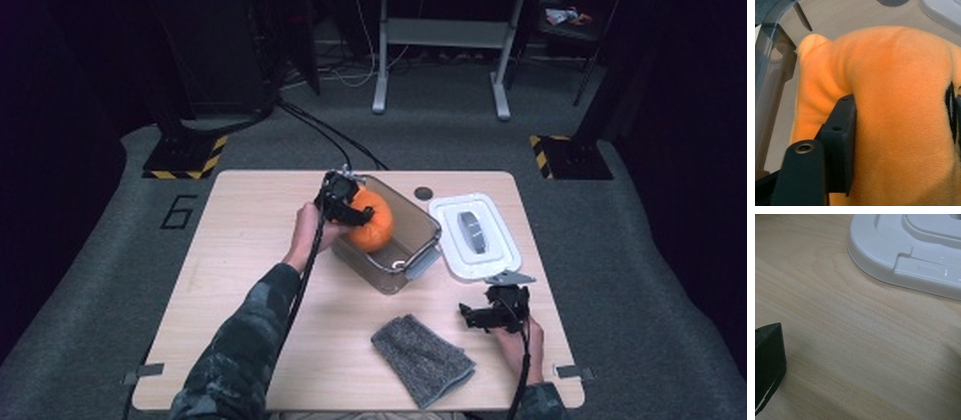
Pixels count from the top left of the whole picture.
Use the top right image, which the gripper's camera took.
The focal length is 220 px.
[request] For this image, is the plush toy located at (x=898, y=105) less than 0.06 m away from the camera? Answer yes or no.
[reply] no
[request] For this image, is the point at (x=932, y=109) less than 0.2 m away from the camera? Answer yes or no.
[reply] yes
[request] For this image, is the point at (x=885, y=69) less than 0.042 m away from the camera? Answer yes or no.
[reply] no
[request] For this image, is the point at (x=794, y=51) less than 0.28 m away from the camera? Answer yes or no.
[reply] yes
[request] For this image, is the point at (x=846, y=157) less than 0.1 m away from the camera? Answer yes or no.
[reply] yes
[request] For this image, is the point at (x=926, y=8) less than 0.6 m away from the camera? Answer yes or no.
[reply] yes
